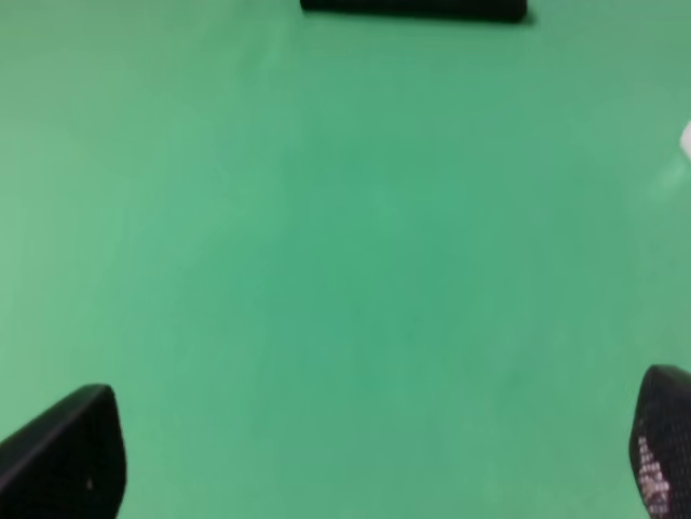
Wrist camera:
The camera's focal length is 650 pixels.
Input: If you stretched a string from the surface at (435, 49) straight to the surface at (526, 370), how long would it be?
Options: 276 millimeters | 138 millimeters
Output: 276 millimeters
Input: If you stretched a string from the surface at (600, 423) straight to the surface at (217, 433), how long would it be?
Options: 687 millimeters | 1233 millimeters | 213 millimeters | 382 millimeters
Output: 213 millimeters
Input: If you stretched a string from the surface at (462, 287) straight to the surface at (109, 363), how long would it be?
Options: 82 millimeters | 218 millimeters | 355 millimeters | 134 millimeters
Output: 218 millimeters
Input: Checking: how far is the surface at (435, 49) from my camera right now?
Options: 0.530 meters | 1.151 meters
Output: 0.530 meters
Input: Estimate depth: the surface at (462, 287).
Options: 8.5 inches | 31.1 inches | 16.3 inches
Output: 16.3 inches
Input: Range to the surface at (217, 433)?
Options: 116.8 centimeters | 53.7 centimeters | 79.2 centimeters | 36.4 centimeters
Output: 36.4 centimeters
